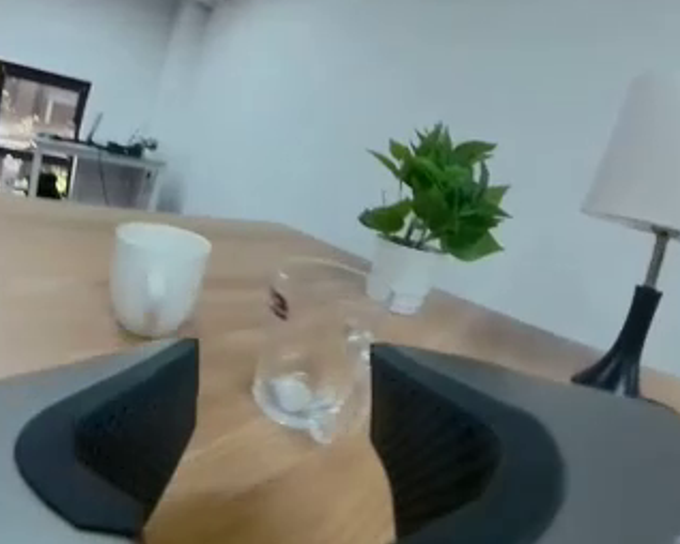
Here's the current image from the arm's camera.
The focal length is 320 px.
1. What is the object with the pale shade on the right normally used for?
Lighting a room or desk
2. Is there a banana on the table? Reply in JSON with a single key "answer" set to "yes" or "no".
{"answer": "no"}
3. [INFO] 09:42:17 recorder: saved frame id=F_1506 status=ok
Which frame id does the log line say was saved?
The saved frame id is F_1506.
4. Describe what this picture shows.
A gripper with dark fingertips reaches toward a clear glass mug on a wooden table, with a white mug, a leafy potted plant and a lamp nearby.
5. Nearer to camera: pixel (x=460, y=5), or the mug at (x=159, y=277)?
the mug at (x=159, y=277)
